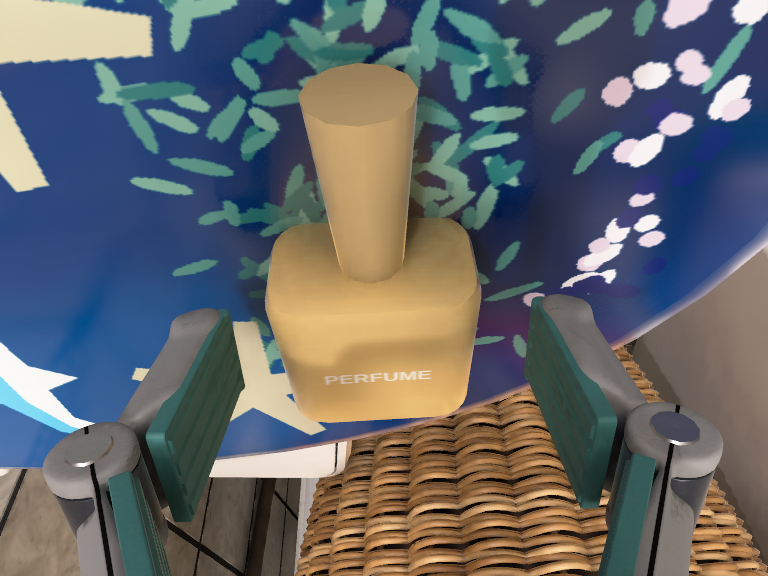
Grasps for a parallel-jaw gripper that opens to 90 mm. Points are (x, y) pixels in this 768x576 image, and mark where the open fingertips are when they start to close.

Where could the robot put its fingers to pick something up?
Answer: [[229, 253], [517, 241]]

